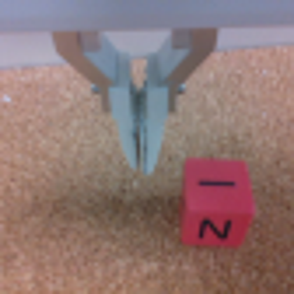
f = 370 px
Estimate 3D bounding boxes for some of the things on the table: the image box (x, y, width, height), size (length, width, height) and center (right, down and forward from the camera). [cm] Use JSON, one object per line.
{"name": "red cube", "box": [182, 158, 74, 90], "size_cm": [3.8, 3.4, 3.6], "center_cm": [3.6, 3.1, 20.7]}

